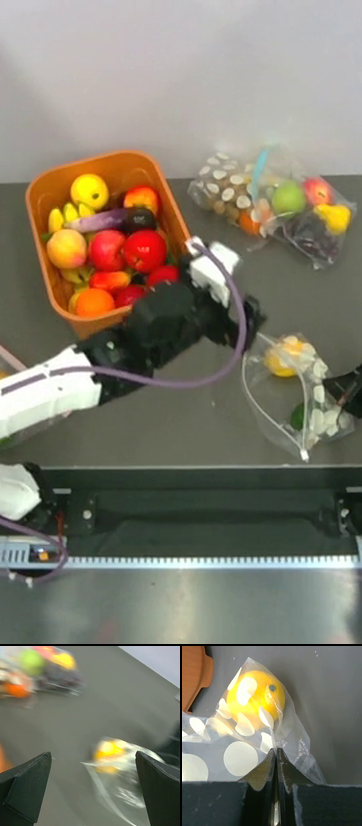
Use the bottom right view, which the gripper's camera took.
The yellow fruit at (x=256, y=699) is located 55 millimetres from the end effector's fingertips.
